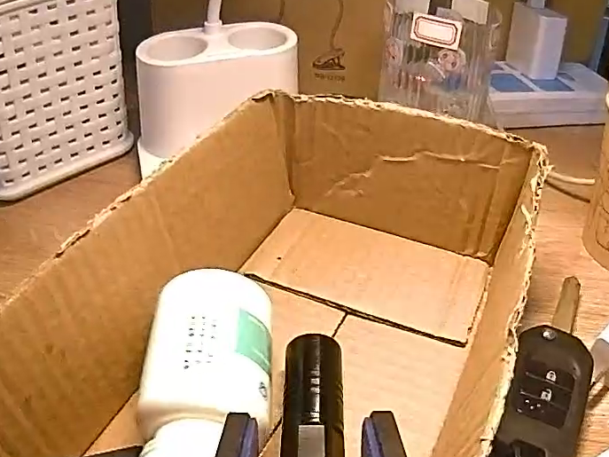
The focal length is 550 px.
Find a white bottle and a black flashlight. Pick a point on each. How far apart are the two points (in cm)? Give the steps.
White bottle: pixel (209, 342), depth ≈ 16.0 cm
Black flashlight: pixel (313, 406), depth ≈ 17.1 cm
Difference across the image ≈ 3.8 cm
Depth difference = 17.1 - 16.0 = 1.1 cm
Straight-line distance = sqrt(difference across the image^2 + depth difference^2) = sqrt(3.8^2 + 1.1^2) = 4.0 cm
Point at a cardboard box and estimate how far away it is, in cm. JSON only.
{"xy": [386, 226], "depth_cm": 25.9}
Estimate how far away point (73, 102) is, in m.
0.28
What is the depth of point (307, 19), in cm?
30.0
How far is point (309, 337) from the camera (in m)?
0.19
